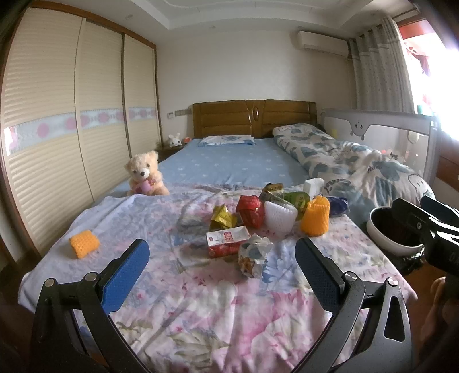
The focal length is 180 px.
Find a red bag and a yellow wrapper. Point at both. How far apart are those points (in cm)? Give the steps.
Red bag: pixel (251, 209), depth ≈ 38.5 cm
Yellow wrapper: pixel (222, 219), depth ≈ 38.4 cm
Difference across the image ≈ 6.7 cm
Depth difference = 38.5 - 38.4 = 0.1 cm
Distance = sqrt(difference across the image^2 + depth difference^2) = sqrt(6.7^2 + 0.1^2) = 6.7 cm
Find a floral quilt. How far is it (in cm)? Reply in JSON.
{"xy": [192, 314], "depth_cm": 20.8}
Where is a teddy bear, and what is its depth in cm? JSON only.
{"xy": [145, 180], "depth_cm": 64.9}
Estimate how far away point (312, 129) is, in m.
1.90
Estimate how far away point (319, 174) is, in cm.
75.5
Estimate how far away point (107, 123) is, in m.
1.50
